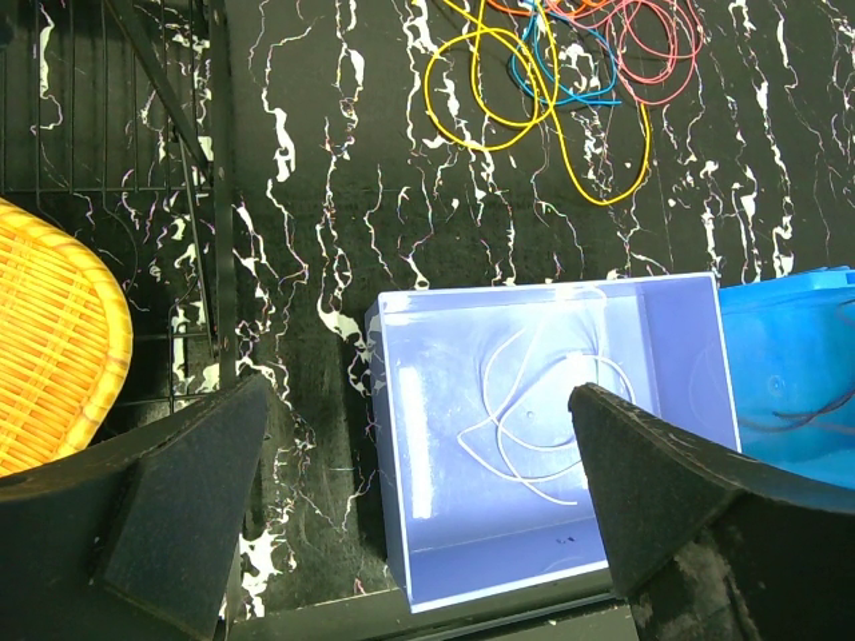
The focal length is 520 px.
The side offset from the fingertips to the pale violet plastic bin at x=470, y=534 works out to 0.029 meters right.
